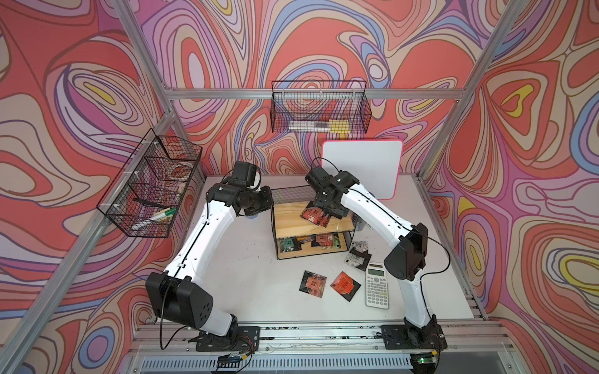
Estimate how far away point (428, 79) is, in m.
0.901
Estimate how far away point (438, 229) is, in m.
1.037
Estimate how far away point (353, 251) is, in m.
0.913
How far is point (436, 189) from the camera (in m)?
1.134
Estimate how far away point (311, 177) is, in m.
0.699
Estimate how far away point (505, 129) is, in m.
0.746
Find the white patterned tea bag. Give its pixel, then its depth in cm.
(358, 256), 92.2 cm
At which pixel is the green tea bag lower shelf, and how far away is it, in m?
(287, 244), 0.946 m
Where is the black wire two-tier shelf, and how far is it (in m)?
(295, 234), 0.822 m
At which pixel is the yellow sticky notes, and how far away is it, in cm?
(335, 124), 92.4 cm
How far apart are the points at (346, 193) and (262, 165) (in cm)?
71.9
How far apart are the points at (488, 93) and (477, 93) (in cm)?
5.6
